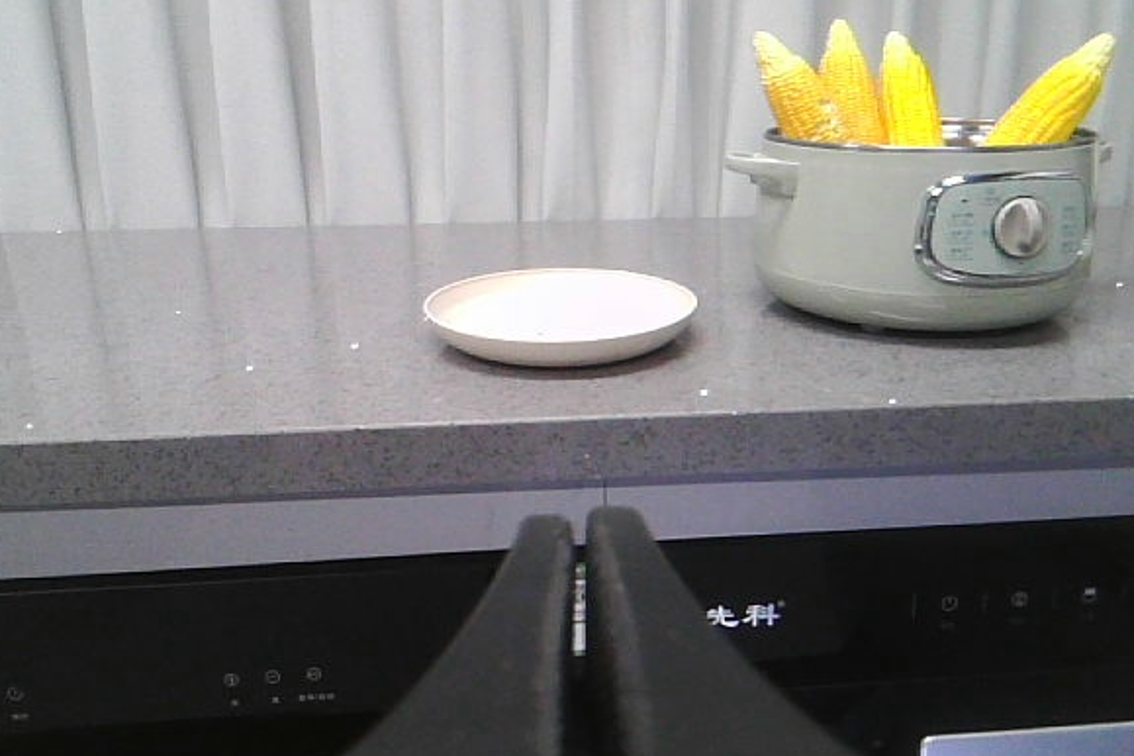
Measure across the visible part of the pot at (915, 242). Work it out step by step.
Physical size ≈ 12.0 cm
Endpoints: (915, 147), (915, 328)
Apparent size = 328 - 147 = 181 px
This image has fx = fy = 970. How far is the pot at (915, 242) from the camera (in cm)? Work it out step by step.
Depth = focal length * physical size / apparent size = 970 * 12.0 / 181 = 64.3 cm
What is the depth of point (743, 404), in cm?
56.9
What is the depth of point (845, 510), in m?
0.59
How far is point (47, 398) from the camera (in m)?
0.59
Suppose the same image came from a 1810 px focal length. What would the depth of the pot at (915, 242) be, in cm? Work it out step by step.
Depth = focal length * physical size / apparent size = 1810 * 12.0 / 181 = 120.0 cm
